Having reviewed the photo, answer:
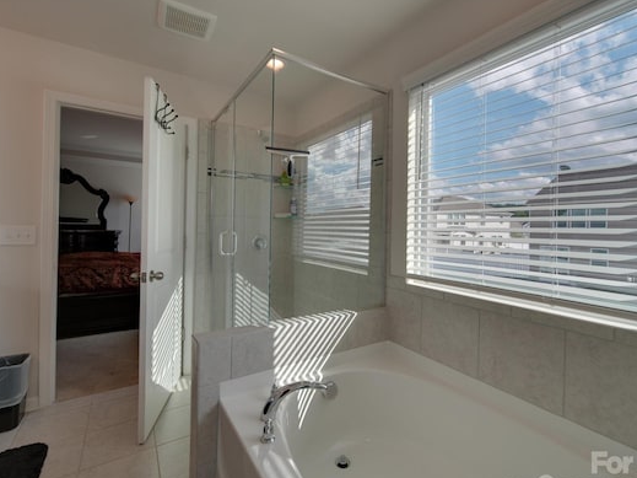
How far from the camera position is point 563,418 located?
118cm

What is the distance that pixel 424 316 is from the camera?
1.72 m

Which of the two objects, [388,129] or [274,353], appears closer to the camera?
[274,353]

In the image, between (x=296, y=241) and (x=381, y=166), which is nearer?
(x=381, y=166)

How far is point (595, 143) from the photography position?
109 cm

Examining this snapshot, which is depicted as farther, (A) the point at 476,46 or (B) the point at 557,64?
(A) the point at 476,46

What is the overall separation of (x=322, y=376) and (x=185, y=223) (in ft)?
5.28

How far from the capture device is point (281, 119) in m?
2.08

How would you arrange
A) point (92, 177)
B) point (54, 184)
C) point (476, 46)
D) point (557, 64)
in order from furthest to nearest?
point (92, 177), point (54, 184), point (476, 46), point (557, 64)

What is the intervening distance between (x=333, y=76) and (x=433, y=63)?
650 millimetres

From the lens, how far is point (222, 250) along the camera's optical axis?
246 cm

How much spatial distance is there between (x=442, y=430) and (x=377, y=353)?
0.52 metres

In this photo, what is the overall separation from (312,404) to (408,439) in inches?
20.0

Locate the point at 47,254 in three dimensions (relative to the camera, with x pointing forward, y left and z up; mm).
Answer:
(2077, 1771, -99)

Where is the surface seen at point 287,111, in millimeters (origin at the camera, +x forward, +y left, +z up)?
(2122, 208, 888)

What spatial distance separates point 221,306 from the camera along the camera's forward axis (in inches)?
93.1

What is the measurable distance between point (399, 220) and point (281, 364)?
107 cm

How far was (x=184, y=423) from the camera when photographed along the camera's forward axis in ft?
6.58

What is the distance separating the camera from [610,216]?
1.07 m

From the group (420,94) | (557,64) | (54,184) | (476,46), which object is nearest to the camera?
(557,64)

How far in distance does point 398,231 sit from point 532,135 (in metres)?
0.85

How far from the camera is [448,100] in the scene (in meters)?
1.64

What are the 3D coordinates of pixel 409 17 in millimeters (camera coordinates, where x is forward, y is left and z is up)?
(1739, -529, 1283)
